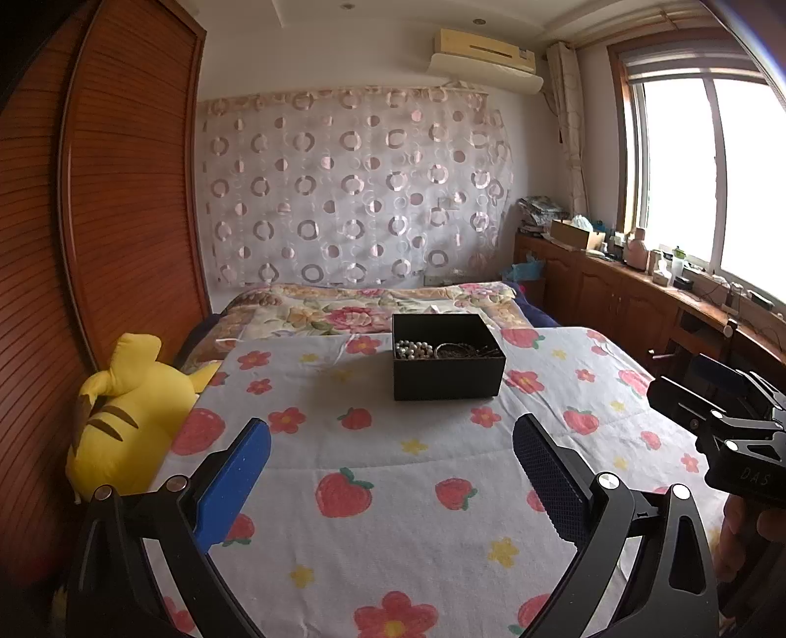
Which side of centre would the cluttered wooden cabinet located at (614, 284) appear on in a copy of this photo wrongly mirrored left-to-right once, left or right?
A: right
B: left
B

Measuring x from the photo's centre, increasing to the left, is the cluttered wooden cabinet located at (614, 284)'s horizontal error negative or positive?
A: positive
B: negative
B

